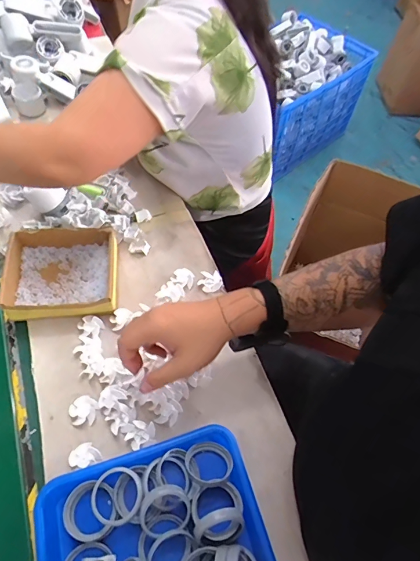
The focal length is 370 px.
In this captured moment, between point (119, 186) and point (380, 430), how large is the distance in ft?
2.078

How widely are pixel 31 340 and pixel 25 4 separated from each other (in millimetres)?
818

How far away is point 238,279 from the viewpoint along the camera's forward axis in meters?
0.981

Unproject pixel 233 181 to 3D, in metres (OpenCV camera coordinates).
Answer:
(0.048, -0.200, 0.742)

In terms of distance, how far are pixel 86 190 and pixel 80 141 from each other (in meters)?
0.225

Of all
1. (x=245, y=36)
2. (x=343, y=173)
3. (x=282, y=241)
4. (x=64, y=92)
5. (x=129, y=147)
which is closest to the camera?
(x=129, y=147)

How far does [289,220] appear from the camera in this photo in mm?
1913

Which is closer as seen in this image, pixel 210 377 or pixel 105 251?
pixel 210 377

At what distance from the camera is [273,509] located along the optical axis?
1.519 feet

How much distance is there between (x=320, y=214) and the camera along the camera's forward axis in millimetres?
1425

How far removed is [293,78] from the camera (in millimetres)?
1823

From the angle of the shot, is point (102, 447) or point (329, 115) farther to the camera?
point (329, 115)

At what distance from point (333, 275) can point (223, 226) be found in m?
0.438

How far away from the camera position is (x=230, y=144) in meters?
0.674

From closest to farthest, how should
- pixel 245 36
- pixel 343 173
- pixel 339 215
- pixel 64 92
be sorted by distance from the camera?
1. pixel 245 36
2. pixel 64 92
3. pixel 343 173
4. pixel 339 215

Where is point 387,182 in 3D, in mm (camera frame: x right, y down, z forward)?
(588, -323, 1211)

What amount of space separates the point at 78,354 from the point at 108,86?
377mm

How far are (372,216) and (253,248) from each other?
0.673 m

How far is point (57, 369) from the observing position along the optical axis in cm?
53.6

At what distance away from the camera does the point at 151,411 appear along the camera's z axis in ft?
1.679

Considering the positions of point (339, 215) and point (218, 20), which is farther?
point (339, 215)

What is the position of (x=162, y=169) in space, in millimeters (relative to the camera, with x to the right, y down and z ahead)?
(-90, -209, 690)

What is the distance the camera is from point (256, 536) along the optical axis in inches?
17.25
